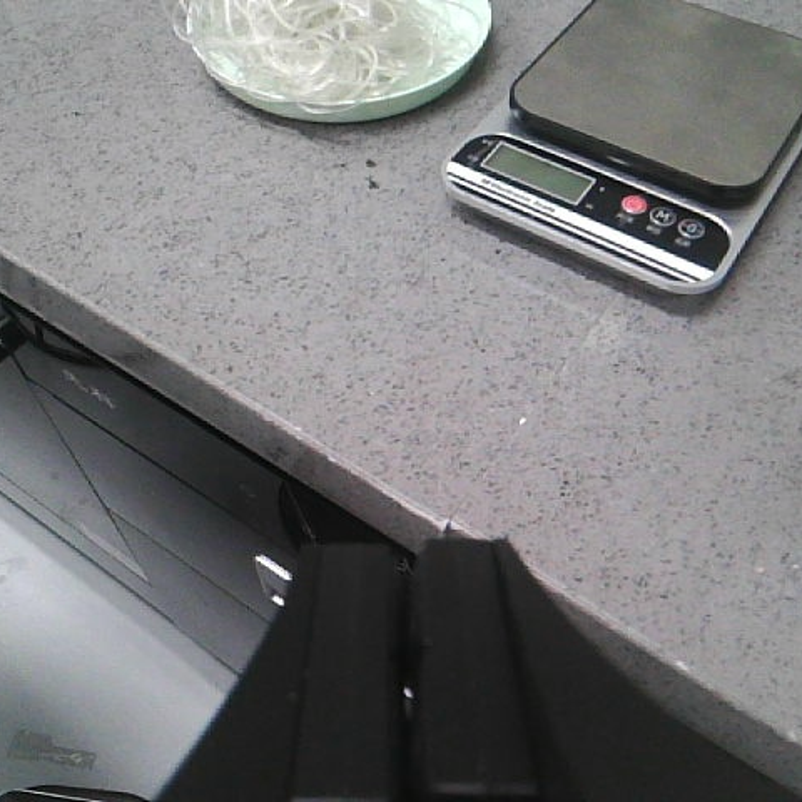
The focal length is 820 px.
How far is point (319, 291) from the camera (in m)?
0.398
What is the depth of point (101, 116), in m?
0.478
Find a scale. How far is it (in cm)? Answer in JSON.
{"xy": [647, 142], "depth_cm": 40.6}
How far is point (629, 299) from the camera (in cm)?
39.3
